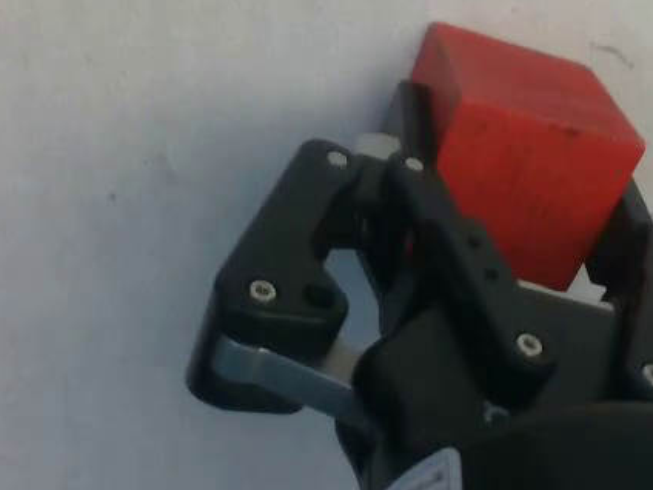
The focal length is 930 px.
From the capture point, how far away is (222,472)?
0.338m

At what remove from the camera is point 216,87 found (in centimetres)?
25.5

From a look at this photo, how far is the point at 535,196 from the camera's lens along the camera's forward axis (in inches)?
8.63

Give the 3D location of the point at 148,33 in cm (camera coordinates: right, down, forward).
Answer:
(-4.5, -5.3, 24.5)

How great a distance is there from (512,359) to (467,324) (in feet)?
0.050

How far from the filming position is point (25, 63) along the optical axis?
246 millimetres

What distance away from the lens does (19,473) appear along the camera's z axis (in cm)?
32.6

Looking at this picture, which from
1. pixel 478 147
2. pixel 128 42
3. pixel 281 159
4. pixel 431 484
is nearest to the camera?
pixel 431 484

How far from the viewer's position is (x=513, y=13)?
0.253 meters

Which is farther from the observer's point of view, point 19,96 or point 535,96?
point 19,96

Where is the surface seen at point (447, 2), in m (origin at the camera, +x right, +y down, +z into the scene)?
(0.032, -0.064, 0.249)

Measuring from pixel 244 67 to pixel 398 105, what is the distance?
0.139 feet

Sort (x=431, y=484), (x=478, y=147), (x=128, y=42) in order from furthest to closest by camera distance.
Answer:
(x=128, y=42), (x=478, y=147), (x=431, y=484)

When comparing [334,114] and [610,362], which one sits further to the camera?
[334,114]

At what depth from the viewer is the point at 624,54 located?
0.263m

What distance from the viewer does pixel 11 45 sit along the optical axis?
0.797ft

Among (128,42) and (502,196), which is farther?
(128,42)

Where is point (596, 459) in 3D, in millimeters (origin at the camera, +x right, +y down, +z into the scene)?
(33, 26, 111)

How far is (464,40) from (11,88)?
117mm

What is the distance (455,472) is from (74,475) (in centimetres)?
24.2

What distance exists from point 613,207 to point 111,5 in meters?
0.132

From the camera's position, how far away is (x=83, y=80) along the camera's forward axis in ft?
0.820

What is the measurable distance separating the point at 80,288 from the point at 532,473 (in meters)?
0.201
